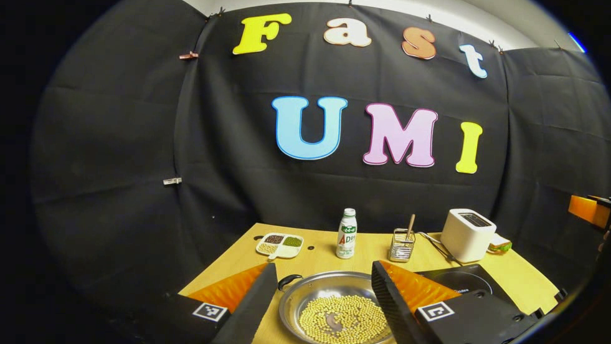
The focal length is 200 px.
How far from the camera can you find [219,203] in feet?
2.935

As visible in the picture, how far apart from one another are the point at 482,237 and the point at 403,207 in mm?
456

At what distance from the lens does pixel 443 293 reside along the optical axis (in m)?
0.070

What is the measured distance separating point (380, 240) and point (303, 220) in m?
0.366

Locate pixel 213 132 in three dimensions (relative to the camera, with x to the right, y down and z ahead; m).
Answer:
(-0.441, -0.211, 0.861)

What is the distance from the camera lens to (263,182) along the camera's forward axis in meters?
0.880

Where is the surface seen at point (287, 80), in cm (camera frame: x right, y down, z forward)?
(-9.2, -47.8, 82.7)

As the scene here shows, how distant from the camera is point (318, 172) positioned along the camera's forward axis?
87.8 centimetres

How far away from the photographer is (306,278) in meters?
0.422

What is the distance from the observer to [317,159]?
2.861 feet

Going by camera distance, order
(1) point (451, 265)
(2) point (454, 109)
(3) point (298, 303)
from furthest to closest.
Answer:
1. (2) point (454, 109)
2. (1) point (451, 265)
3. (3) point (298, 303)

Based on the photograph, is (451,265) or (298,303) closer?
(298,303)

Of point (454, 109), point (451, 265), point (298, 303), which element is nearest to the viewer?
point (298, 303)

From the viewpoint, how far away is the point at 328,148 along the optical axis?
860mm

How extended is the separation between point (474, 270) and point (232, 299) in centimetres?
65.8

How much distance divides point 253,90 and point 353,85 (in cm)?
46.5

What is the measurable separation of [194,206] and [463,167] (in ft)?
4.579

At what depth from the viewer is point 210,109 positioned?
33.13 inches

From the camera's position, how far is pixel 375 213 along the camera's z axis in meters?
0.878

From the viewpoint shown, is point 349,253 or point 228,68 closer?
point 349,253

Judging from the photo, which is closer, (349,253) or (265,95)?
(349,253)

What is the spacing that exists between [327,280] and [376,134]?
0.700 m

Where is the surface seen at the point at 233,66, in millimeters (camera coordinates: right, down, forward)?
(-376, -592, 825)
